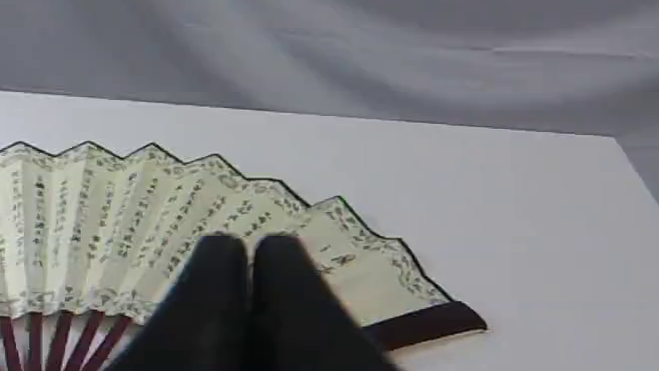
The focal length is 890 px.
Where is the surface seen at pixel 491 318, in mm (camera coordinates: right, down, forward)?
(113, 92, 657)

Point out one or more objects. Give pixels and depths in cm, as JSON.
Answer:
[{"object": "fan", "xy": [0, 241], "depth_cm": 63.1}]

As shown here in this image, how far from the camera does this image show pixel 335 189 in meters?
0.760

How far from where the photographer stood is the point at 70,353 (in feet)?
1.826

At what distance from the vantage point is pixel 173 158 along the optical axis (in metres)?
0.753

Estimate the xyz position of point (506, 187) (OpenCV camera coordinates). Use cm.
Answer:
(15.4, 0.1, 80.7)

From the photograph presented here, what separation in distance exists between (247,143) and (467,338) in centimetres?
27.3

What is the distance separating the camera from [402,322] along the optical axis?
2.075 feet

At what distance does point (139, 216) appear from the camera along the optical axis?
0.682 metres

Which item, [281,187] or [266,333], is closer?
[266,333]

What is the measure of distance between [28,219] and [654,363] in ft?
1.482

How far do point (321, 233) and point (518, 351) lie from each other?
0.541 ft

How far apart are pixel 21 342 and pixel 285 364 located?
0.513 meters

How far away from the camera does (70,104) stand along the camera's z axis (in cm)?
81.0

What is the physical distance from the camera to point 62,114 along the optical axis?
0.790 m

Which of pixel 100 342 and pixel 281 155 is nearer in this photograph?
pixel 100 342

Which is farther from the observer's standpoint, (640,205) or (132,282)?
(640,205)

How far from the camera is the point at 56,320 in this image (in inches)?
22.69
